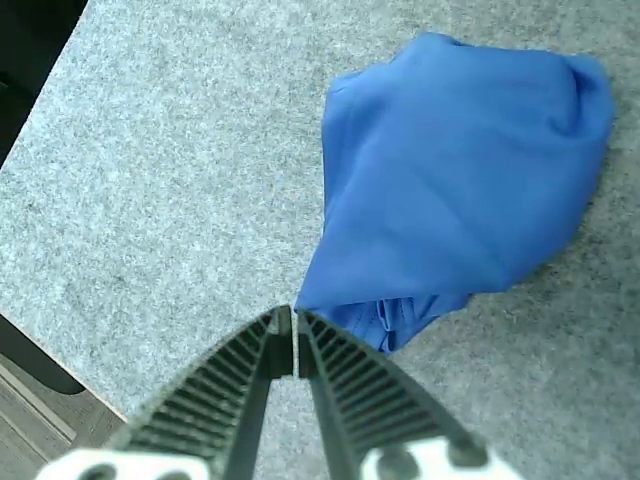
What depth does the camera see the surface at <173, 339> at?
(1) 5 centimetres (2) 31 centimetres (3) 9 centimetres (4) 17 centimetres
2
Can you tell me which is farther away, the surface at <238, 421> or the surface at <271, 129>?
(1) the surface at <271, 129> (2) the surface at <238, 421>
1
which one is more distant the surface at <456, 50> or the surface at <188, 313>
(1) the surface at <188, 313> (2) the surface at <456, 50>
1
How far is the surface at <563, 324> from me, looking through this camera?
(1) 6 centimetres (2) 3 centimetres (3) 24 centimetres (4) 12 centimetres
3
